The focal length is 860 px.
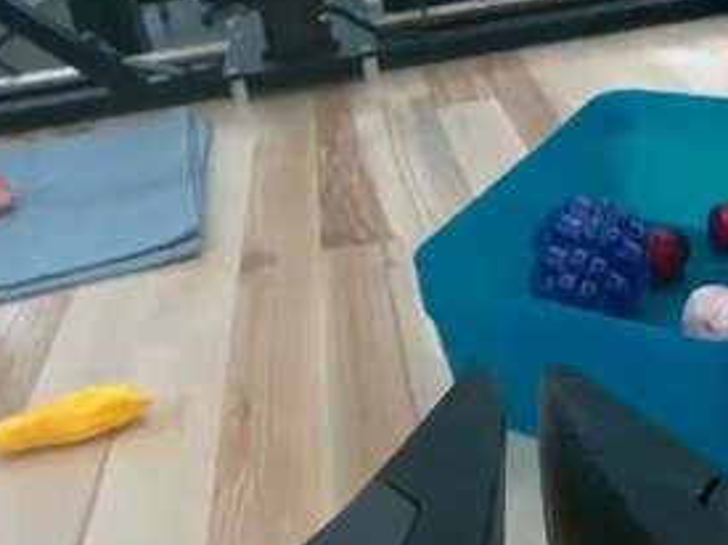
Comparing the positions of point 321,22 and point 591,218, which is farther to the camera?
point 321,22

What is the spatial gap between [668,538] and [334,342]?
325 millimetres

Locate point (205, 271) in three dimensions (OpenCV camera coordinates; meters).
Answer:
(-0.082, -0.001, 0.461)

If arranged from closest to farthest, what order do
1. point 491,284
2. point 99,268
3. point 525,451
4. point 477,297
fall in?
point 525,451
point 477,297
point 491,284
point 99,268

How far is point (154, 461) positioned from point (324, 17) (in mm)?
462

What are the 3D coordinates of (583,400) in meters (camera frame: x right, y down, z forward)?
(0.024, 0.014, 0.091)

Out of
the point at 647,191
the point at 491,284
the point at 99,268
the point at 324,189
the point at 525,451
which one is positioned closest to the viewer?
the point at 525,451

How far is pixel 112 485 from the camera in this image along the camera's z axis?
0.329 meters

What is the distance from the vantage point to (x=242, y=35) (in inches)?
29.79

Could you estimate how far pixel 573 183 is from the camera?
39.1 centimetres

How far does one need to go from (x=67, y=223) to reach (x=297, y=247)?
15.7 cm

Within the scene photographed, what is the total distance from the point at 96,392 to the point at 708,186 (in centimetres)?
29.2

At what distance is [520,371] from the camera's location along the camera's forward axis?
0.960 ft

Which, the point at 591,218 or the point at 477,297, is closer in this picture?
the point at 477,297

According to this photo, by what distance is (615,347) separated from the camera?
0.259 meters

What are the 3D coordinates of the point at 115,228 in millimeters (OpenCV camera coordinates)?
(-143, -26, 511)

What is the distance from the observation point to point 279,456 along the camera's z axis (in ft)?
1.076

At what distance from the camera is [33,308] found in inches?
17.88

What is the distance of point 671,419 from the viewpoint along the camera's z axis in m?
0.264

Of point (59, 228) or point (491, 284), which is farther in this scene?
point (59, 228)

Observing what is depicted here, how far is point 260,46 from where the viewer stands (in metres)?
0.728

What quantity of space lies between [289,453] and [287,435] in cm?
1.1
